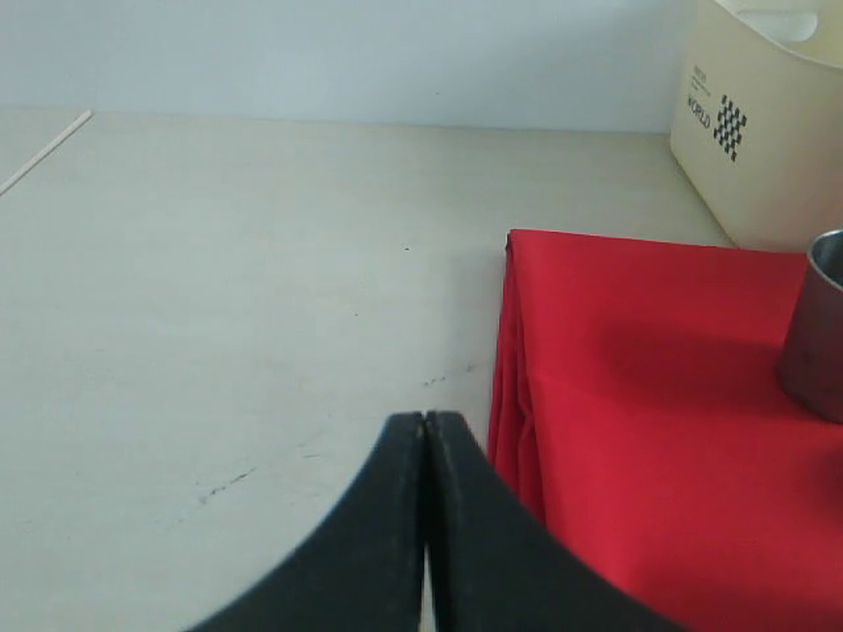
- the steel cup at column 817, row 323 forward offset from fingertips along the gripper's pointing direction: 190 millimetres.
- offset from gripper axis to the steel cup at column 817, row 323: 191 millimetres to the right, 56 millimetres down.
